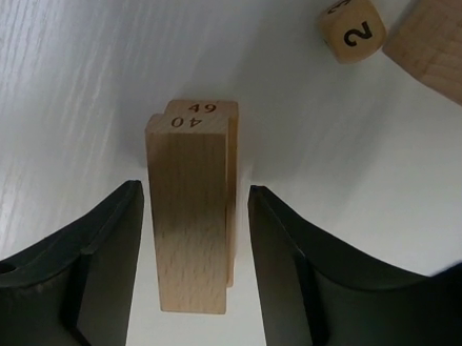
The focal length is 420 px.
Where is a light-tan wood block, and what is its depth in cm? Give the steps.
Pixel: (187, 145)
Edges: (152, 214), (225, 214)
Size in the image = 225 - 152 = 73 px
Real size ≈ 2.3 cm
Distance = focal length · real size / size in the image = 420 · 2.3 / 73 = 13.2 cm
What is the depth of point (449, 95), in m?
0.11
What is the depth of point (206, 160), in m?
0.12
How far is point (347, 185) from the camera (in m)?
0.15
